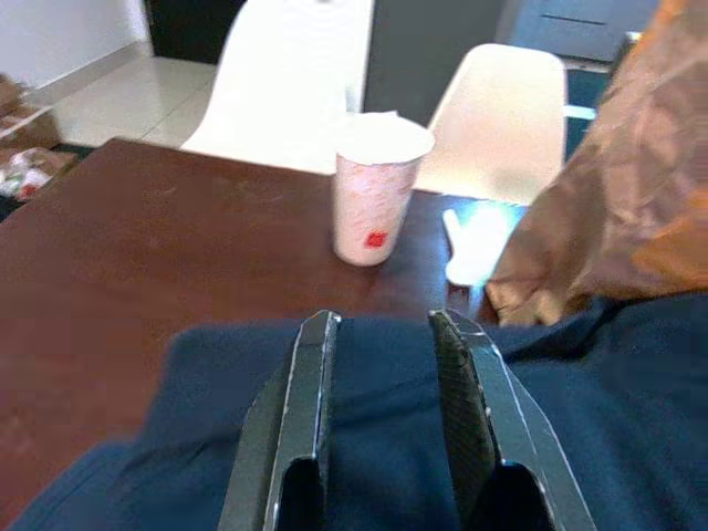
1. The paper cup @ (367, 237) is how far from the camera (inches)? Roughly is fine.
Approx. 15 inches
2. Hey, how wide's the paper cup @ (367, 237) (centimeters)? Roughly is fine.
Approx. 6 centimeters
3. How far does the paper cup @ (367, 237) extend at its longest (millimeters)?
Approx. 131 millimeters
